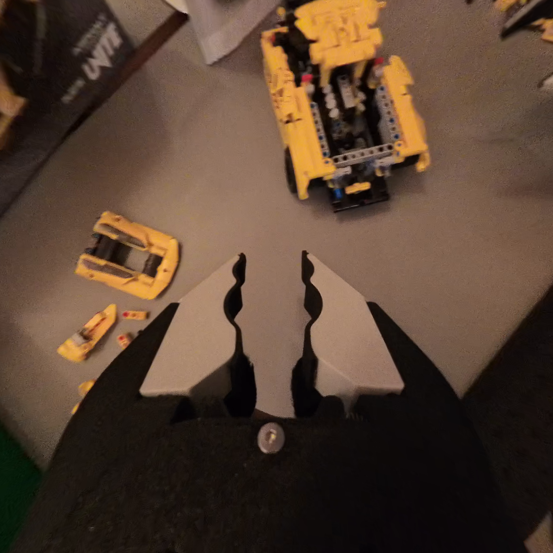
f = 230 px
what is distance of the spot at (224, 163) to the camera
About 258 millimeters.
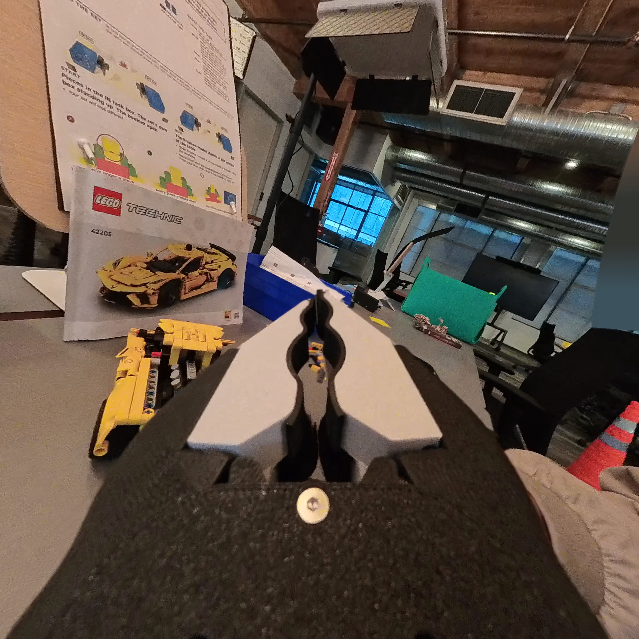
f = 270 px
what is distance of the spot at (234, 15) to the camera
About 3340 millimeters.
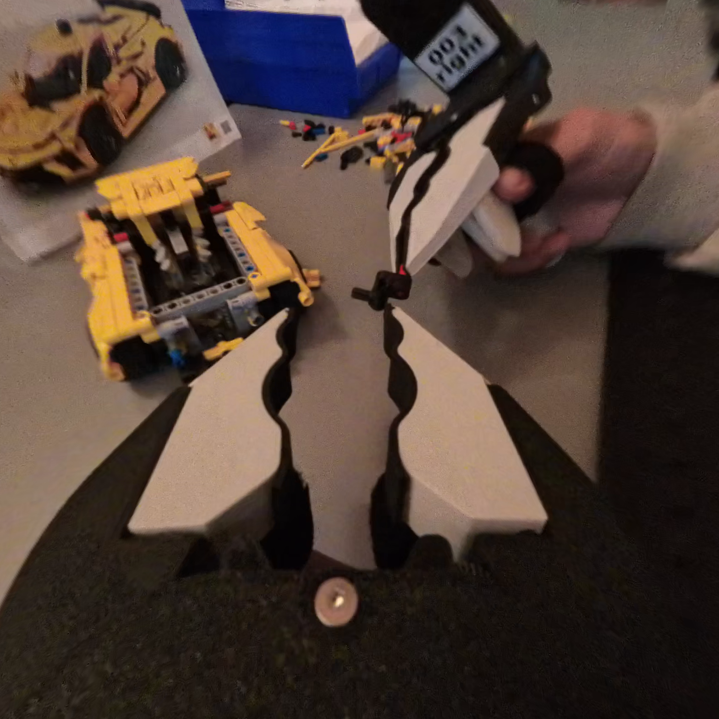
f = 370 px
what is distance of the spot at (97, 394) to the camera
About 223 millimeters.
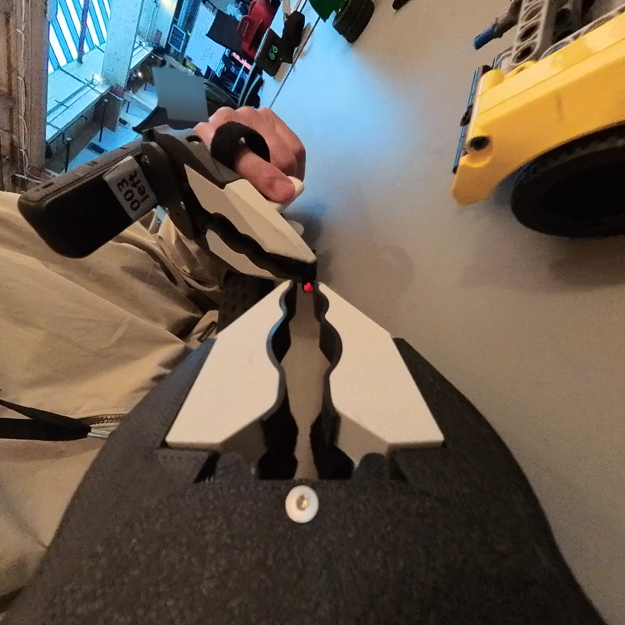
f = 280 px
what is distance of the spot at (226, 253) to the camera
About 200 millimeters.
